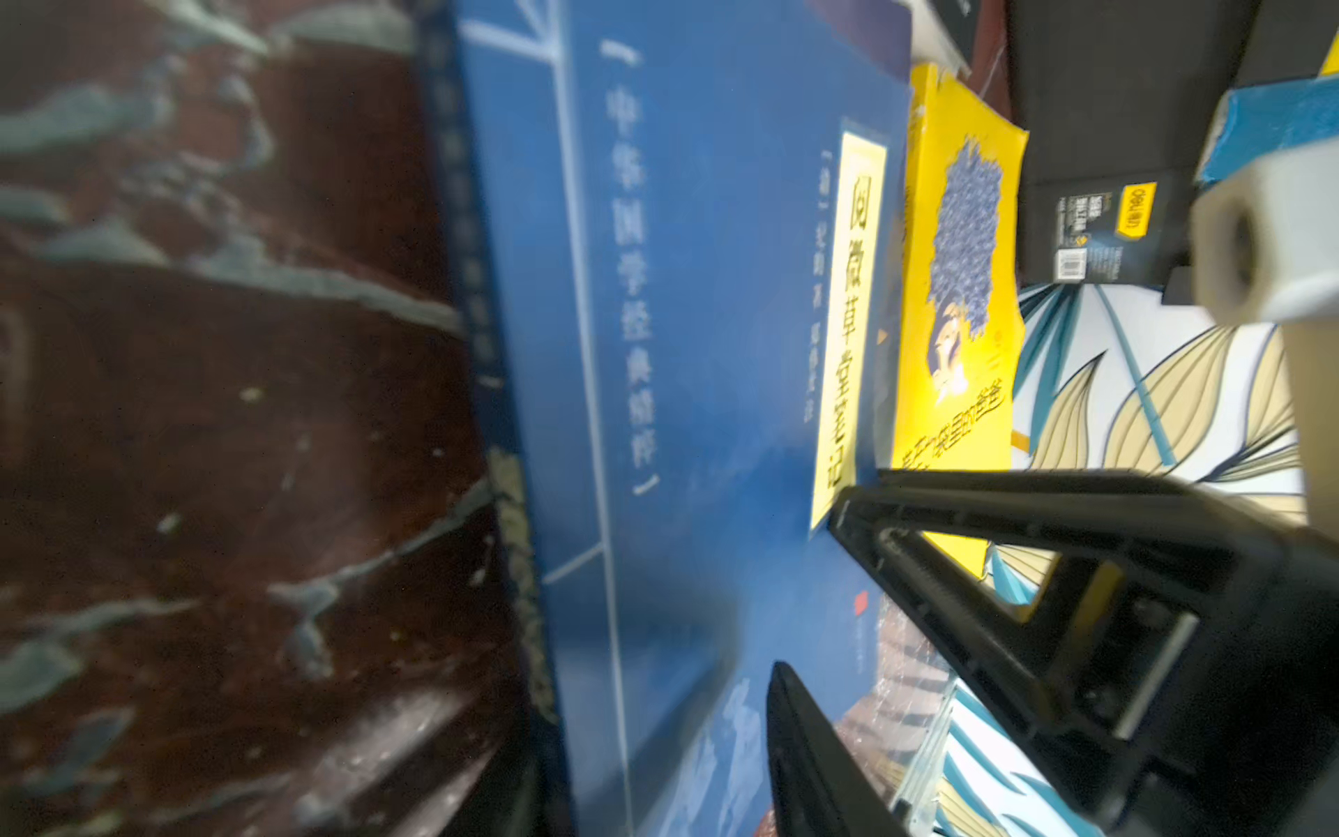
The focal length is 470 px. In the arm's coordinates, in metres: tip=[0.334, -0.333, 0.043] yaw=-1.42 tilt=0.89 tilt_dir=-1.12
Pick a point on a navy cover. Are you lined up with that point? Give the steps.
Navy cover: at (689, 290)
Where the gripper would land if lowered vertically: (668, 682)
Gap right in the picture ≈ -0.003 m
Gap up in the picture ≈ 0.072 m
Picture right, in the arm's axes = (cos(yaw), sin(yaw)) = (cos(-1.42), sin(-1.42)) = (0.150, -0.989)
Picture up, in the arm's axes = (-sin(yaw), cos(yaw)) = (0.989, 0.150)
Move = gap right × picture right + gap up × picture up = -0.003 × (0.150, -0.989) + 0.072 × (0.989, 0.150) = (0.071, 0.014) m
Target = tip + move = (0.334, -0.333) + (0.071, 0.014) = (0.405, -0.319) m
Distance to move = √(0.071² + 0.014²) = 0.072 m
Lined up (within 0.02 m)? 0.072 ≥ 0.02, so no
